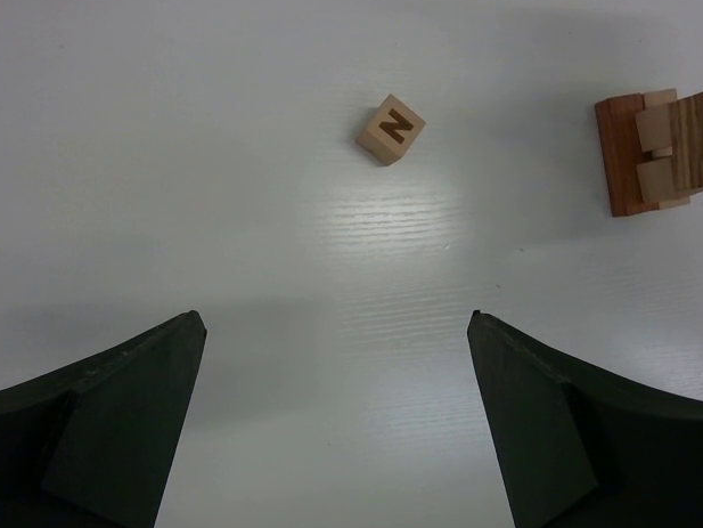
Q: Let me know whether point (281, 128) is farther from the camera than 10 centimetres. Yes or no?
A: Yes
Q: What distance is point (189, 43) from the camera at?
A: 28.4 centimetres
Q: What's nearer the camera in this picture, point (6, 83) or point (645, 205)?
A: Point (6, 83)
